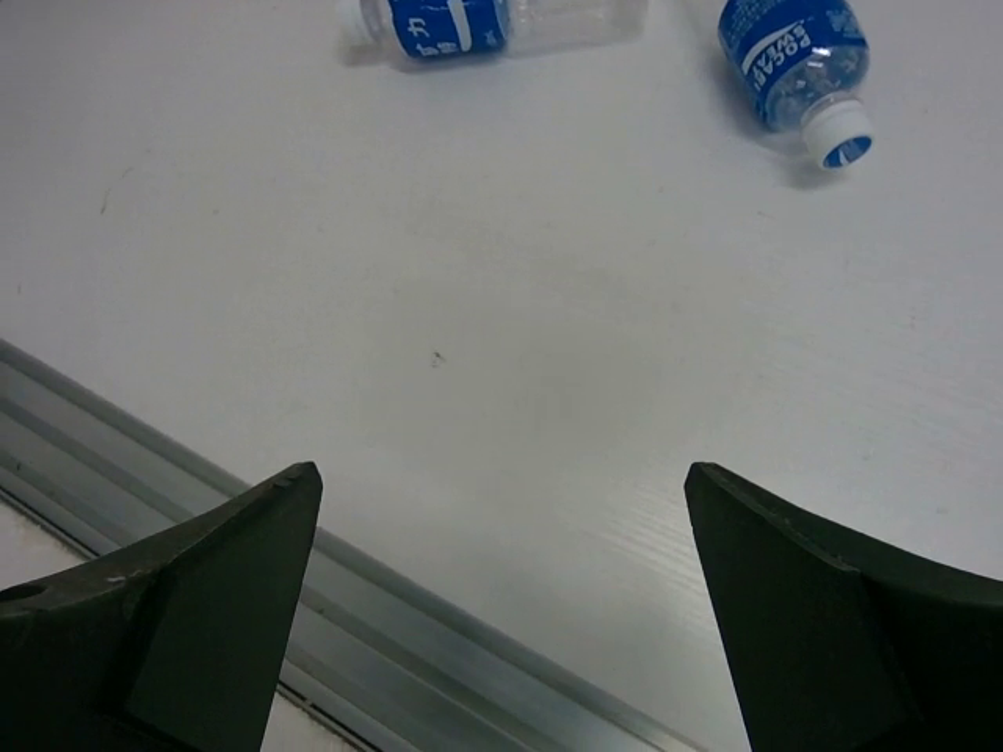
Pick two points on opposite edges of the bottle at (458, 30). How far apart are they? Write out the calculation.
Real span ≈ 20.8 cm
Endpoints: (340, 30), (640, 30)
Span in the image = 640 - 340 = 300 px
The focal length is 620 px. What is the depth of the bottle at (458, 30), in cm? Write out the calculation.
Distance = focal length * real span / span in the image = 620 * 20.8 / 300 = 43.0 cm
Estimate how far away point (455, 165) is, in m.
0.41
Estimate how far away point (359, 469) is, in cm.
35.0
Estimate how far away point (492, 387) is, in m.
0.35
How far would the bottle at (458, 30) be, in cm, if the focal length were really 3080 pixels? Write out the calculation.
Distance = focal length * real span / span in the image = 3080 * 20.8 / 300 = 213.5 cm
